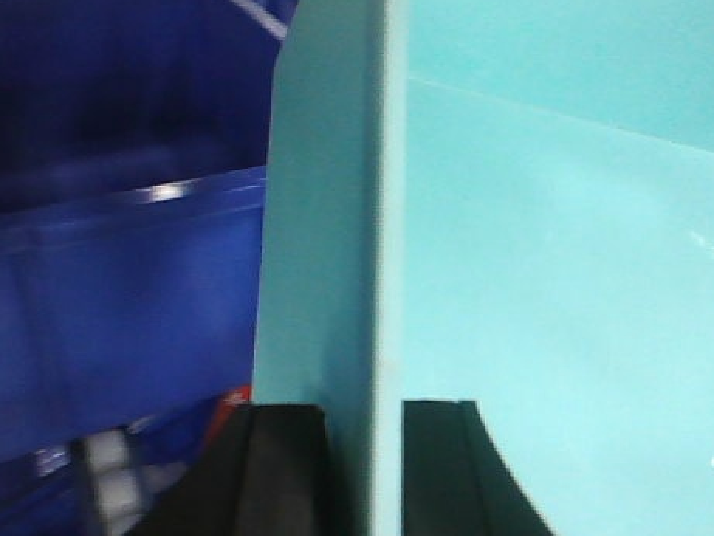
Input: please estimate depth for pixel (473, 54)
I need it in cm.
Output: 23.3cm
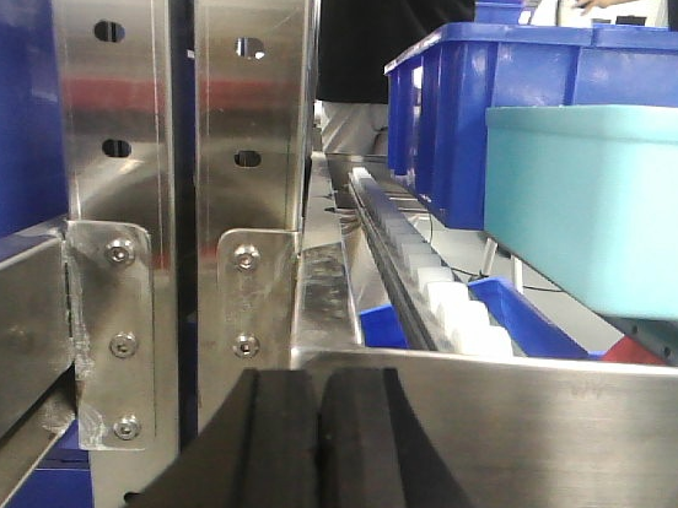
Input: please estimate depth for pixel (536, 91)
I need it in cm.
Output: 50.8cm
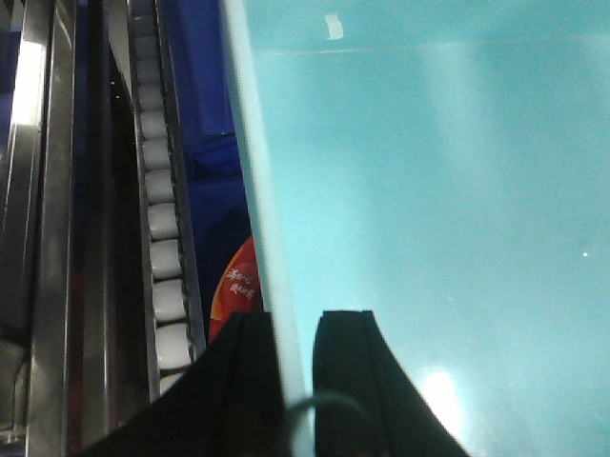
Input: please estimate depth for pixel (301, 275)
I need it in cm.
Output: 21.3cm
